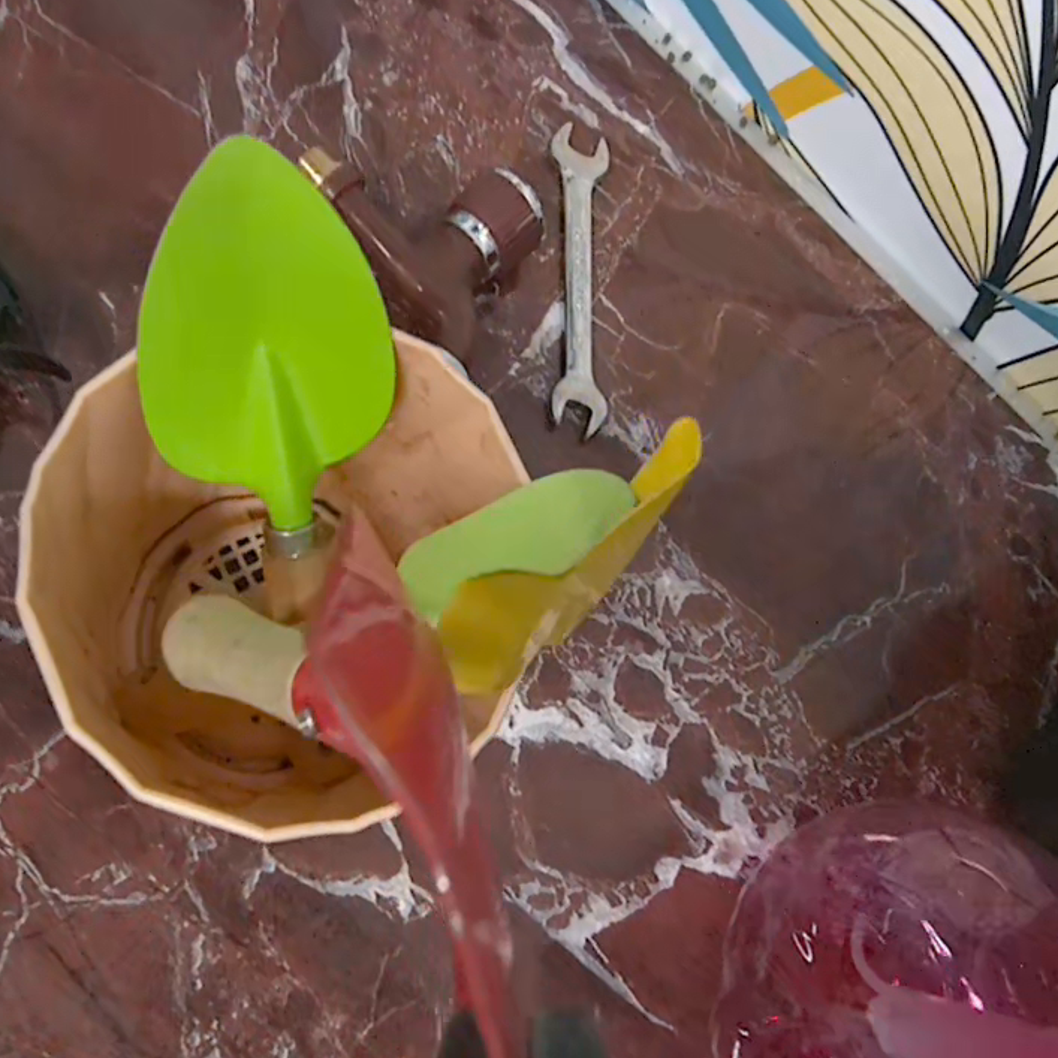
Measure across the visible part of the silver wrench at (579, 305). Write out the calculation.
Real size ~ 12.8 cm
Edges: (579, 151), (579, 425)
Apparent size = 425 - 151 = 274 px
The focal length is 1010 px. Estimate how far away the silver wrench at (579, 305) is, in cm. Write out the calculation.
Distance = focal length * real size / apparent size = 1010 * 12.8 / 274 = 47.2 cm
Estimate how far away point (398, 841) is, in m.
0.372
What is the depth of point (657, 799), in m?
0.404
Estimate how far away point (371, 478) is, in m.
0.365
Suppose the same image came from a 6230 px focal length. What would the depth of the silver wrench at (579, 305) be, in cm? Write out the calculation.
Distance = focal length * real size / apparent size = 6230 * 12.8 / 274 = 291.0 cm
